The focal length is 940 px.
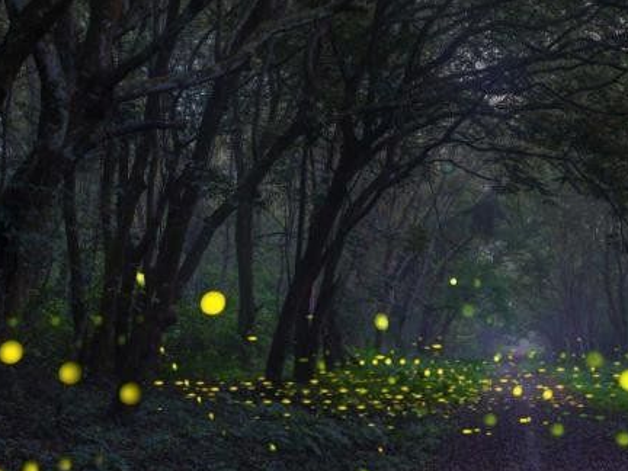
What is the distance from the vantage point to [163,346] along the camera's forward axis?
2302 centimetres

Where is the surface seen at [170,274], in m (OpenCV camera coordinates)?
(-2.20, 0.60, 14.64)

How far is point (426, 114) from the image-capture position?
64.9 feet

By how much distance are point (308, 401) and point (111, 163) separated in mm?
5746

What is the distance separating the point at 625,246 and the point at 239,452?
9700mm

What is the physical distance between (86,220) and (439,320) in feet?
125

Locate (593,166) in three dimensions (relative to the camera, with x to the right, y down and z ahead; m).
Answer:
(5.73, -1.42, 18.84)

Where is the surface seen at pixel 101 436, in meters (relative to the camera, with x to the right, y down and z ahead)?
(-2.74, 2.60, 12.27)

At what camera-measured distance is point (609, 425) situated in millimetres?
21139

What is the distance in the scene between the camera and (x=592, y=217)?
47.8 metres

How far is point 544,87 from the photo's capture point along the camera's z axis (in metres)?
17.5

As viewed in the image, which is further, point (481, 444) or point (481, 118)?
point (481, 118)

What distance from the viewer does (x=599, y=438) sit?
19132 mm

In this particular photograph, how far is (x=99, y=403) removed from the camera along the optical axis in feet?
50.6

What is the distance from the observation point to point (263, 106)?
24756 millimetres

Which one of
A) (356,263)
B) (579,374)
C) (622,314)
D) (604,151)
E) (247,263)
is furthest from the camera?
(622,314)

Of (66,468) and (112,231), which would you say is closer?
(66,468)

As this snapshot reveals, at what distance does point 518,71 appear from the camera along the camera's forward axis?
18.2 metres

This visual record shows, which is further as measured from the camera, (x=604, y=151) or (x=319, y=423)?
(x=604, y=151)

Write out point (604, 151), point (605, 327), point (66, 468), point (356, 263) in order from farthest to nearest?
1. point (605, 327)
2. point (356, 263)
3. point (604, 151)
4. point (66, 468)

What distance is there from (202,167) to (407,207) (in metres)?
21.0

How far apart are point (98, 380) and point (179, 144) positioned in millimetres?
5016

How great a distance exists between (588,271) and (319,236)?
3939cm
